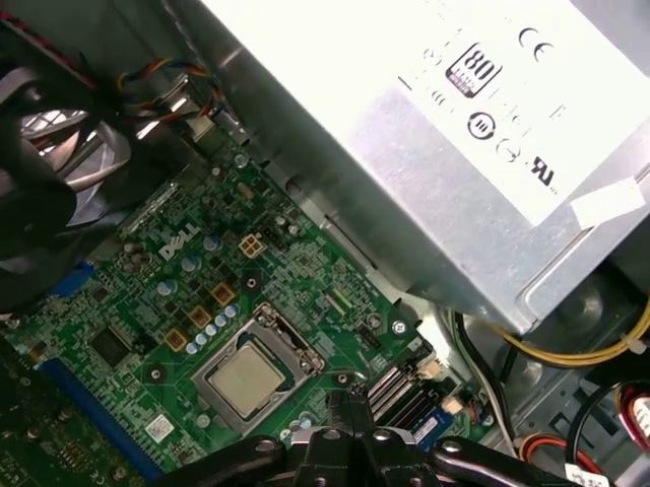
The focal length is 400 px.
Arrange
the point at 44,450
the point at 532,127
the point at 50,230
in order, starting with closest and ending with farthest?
the point at 532,127 → the point at 50,230 → the point at 44,450

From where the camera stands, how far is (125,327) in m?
0.230

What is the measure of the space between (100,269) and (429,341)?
0.197m

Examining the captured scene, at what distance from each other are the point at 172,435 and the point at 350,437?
0.164 meters

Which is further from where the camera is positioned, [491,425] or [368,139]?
[491,425]

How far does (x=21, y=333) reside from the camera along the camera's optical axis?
228 millimetres

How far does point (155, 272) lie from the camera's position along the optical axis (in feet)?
0.758

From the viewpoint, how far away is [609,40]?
9.3 centimetres

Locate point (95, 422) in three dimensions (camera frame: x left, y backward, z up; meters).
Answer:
(0.123, -0.216, -0.094)

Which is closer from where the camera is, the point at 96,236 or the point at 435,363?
the point at 96,236

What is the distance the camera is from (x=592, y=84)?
0.092m

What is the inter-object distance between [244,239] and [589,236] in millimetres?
167

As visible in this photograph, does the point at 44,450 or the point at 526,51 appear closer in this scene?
the point at 526,51

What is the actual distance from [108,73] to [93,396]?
0.578ft

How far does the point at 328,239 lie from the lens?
0.767ft

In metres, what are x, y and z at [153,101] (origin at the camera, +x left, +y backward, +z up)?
(0.080, -0.187, 0.069)

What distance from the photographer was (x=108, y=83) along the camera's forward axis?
15.5 centimetres

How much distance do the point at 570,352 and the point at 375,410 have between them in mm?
125

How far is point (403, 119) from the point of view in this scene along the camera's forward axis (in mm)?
92

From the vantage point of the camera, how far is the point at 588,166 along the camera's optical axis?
91 mm

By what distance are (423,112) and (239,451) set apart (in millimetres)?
93

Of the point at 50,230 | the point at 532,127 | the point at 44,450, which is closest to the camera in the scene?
the point at 532,127

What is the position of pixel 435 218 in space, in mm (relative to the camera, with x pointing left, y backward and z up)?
(-25, -91, 7)
